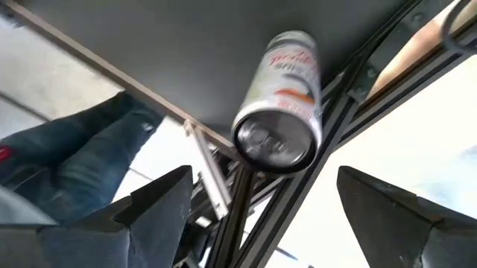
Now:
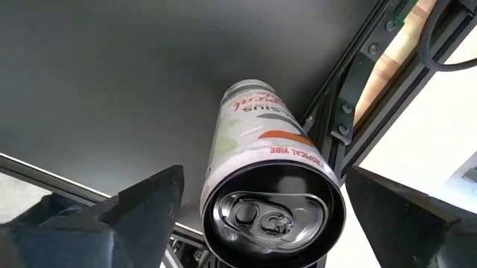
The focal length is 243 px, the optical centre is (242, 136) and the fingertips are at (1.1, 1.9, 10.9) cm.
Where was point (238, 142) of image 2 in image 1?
[262, 92]
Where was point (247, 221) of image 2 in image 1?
[258, 142]
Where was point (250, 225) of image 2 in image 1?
[260, 144]
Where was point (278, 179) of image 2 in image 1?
[281, 121]
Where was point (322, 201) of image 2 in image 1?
[305, 141]
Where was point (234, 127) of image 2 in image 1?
[264, 79]
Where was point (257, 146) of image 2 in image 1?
[272, 98]
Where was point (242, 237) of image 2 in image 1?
[254, 150]
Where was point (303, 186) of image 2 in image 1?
[296, 129]
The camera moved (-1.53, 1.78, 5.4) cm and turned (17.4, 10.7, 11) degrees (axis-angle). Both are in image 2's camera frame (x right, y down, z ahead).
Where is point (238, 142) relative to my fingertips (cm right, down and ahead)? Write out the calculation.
Same point in image 1: (262, 92)
Lens distortion: small
Corrected for the turn = (262, 92) rotated by (-17.4, -10.7, -11) degrees = (215, 168)
Shift in y = 168 - 142 = 26 px
Pixels from centre = 168 - 136 = 32 px
Depth = (focal length × move down - pixels from centre × move ahead) / shift = (243 × 1.78 - 32 × 5.4) / 26 = (432.54 - 172.8) / 26 = 259.74 / 26 = 10.0 cm
Right of the camera = (x - centre x) × depth / focal length = (238 - 242) × 10.0 / 243 = -0.2 cm
Down from the camera = (y - centre y) × depth / focal length = (142 - 136) × 10.0 / 243 = 0.2 cm
Offset = (right, down, depth) - fingertips = (-0.2, 0.2, 10.0) - (1.1, 1.9, 10.9) = (-1.3, -1.7, -0.9) cm
Between the fingers? no
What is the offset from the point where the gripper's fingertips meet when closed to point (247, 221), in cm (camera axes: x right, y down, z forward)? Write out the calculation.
Same point in image 1: (258, 142)
Lens distortion: small
Corrected for the turn = (258, 142) rotated by (-17.4, -10.7, -11) degrees = (220, 220)
Shift in x = 220 - 247 = -27 px
Pixels from centre = 220 - 242 = -22 px
Depth = (focal length × move right - pixels from centre × move ahead) / shift = (243 × (-1.53) - (-22) × 5.4) / (-27) = (-371.79 - (-118.8)) / (-27) = -252.99 / (-27) = 9.4 cm
Right of the camera = (x - centre x) × depth / focal length = (247 - 242) × 9.4 / 243 = 0.2 cm
Down from the camera = (y - centre y) × depth / focal length = (221 - 136) × 9.4 / 243 = 3.3 cm
Offset = (right, down, depth) - fingertips = (0.2, 3.3, 9.4) - (1.1, 1.9, 10.9) = (-0.9, 1.4, -1.5) cm
Between the fingers? yes
